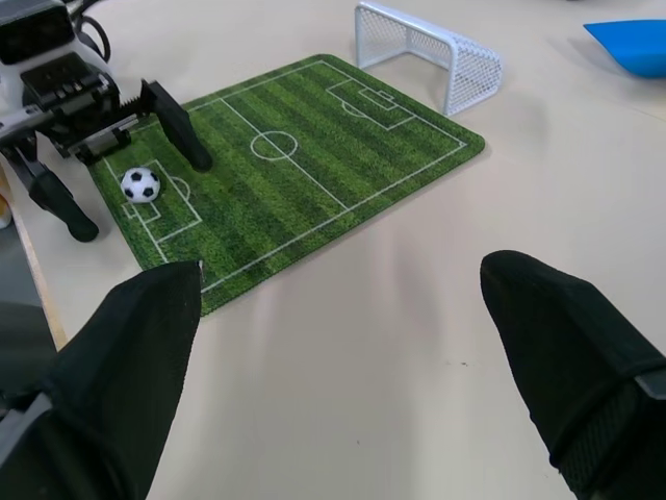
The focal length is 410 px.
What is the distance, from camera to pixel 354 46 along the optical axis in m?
0.403

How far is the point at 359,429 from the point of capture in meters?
0.165

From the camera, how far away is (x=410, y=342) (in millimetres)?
190

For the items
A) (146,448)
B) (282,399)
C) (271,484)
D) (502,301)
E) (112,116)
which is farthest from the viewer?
(112,116)

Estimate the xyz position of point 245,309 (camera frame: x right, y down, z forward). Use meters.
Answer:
(-0.041, 0.031, 0.207)

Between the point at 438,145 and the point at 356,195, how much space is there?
7.7 centimetres

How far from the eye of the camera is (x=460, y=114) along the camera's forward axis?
0.314m

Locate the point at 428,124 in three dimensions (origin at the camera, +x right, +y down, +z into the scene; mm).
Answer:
(75, -91, 304)

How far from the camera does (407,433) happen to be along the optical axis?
163mm

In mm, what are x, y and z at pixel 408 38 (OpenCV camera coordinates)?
(80, -205, 400)

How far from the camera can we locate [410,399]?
172 mm

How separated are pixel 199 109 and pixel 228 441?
265mm

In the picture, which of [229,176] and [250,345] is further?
[229,176]

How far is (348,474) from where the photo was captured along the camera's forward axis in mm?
155

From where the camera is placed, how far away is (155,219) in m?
0.253

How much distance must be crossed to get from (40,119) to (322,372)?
0.224m

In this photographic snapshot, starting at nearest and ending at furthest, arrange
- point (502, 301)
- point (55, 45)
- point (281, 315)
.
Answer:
point (502, 301) < point (281, 315) < point (55, 45)

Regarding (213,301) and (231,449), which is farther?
(213,301)

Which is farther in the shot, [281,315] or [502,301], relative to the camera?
[281,315]

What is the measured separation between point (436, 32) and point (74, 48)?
236 mm

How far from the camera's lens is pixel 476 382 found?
0.175m

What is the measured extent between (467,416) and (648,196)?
184mm

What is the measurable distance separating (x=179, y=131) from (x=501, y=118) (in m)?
0.231
